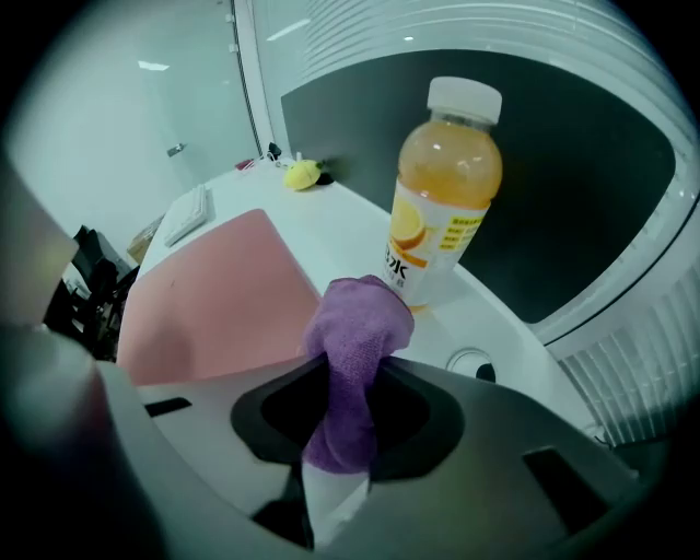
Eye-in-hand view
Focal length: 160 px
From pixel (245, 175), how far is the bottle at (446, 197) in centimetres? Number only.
76.5
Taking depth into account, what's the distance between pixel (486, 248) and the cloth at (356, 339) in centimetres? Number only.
18.7
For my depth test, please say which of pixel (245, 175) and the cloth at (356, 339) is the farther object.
pixel (245, 175)
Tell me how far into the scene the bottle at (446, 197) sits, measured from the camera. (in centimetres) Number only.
8.0
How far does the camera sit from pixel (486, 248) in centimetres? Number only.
16.3
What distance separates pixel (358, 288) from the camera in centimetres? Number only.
11.4
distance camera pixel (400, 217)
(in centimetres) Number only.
10.6
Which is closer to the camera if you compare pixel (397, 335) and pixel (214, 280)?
pixel (397, 335)
